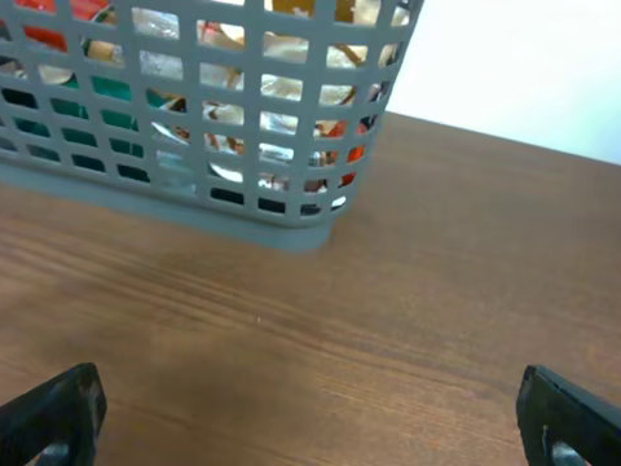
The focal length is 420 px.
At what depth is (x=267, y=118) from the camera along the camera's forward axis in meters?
0.259

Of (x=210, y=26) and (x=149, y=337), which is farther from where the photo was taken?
(x=149, y=337)

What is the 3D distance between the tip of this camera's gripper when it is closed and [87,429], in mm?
48

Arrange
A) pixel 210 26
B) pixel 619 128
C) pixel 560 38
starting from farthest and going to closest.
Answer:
pixel 619 128, pixel 560 38, pixel 210 26

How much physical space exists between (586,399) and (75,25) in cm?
28.5

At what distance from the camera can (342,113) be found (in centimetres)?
24.9

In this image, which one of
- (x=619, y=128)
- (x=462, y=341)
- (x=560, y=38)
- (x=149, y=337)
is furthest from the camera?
(x=619, y=128)

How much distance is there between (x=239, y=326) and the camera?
0.943 feet

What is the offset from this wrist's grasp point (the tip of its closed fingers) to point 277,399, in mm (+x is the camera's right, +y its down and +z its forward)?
(-20, 65, 156)

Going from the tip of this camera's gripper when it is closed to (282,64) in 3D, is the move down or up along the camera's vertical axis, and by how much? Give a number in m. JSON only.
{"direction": "up", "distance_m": 0.126}

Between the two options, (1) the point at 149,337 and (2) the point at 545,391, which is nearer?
(2) the point at 545,391

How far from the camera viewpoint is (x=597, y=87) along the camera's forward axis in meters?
0.518

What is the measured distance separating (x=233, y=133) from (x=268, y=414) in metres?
0.171

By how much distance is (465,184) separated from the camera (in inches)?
18.52

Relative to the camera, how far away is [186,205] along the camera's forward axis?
0.331m

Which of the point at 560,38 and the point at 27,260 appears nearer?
the point at 27,260

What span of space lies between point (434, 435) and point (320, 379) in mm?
74

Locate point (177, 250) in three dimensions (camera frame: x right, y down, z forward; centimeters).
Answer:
(-10.5, 1.4, 33.3)

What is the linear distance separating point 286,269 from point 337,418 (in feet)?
0.405

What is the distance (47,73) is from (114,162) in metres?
0.069

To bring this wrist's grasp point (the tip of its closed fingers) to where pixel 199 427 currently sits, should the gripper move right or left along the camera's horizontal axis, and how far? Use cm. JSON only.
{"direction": "left", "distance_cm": 6.2}

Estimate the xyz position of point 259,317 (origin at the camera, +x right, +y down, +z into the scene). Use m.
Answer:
(-0.036, 0.059, 0.295)

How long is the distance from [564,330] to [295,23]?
0.295m

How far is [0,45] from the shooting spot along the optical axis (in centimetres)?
25.7

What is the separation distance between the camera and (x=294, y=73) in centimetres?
22.9

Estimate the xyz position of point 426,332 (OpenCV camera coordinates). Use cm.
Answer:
(8.4, 7.2, 30.4)

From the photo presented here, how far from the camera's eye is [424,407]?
26.0 centimetres
